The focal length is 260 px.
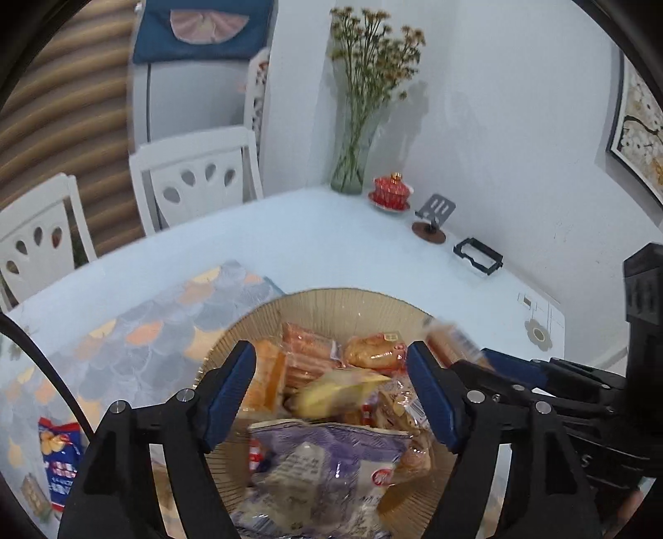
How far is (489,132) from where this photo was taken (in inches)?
16.68

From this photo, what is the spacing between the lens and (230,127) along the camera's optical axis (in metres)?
0.520

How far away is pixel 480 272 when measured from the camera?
0.474 meters

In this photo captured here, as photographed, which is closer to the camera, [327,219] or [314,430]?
[314,430]

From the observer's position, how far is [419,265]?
44.6 centimetres

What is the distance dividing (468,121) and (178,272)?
0.660 metres

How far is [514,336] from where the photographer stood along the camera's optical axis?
344 mm

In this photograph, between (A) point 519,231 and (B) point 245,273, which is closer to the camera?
(B) point 245,273

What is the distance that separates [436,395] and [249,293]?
0.284 meters

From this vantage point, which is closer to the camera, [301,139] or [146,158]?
[146,158]

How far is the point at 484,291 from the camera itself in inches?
16.73

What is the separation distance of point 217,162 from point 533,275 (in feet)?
2.725

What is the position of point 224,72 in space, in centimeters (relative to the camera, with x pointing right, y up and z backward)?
(-38.3, 74.7, -64.1)

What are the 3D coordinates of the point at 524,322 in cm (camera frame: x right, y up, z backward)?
(36.7, -8.2, -37.5)

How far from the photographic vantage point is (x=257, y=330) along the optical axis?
0.689ft

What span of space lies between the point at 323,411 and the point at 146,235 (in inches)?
20.80

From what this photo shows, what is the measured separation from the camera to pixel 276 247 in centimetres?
41.7

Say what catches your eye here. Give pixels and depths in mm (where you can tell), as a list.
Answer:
- yellow packet [335,392]
- purple packet [323,456]: 108 mm
- scale-patterned placemat [137,331]: 242 mm
- phone stand [433,216]: 521 mm
- red lidded cup [392,192]: 567 mm
- blue snack packet [57,460]
